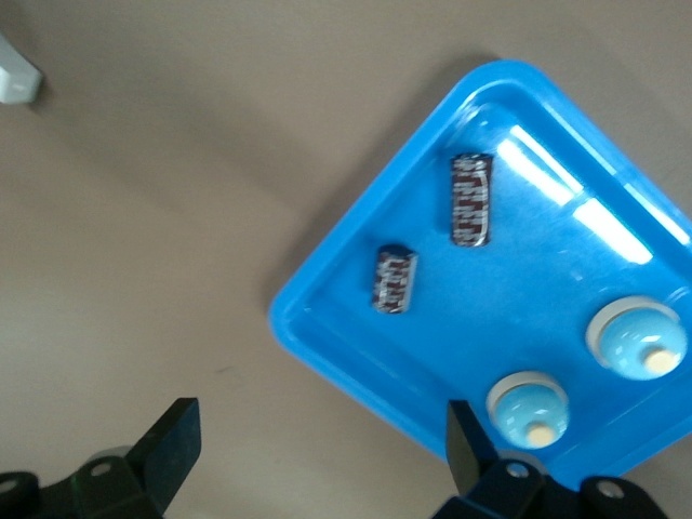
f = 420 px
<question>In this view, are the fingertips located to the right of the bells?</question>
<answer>No</answer>
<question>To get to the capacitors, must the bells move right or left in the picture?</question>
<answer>left</answer>
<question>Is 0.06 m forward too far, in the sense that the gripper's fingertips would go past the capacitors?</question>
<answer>No</answer>
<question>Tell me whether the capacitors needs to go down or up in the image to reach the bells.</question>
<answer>down</answer>
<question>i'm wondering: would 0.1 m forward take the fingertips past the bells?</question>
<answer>No</answer>
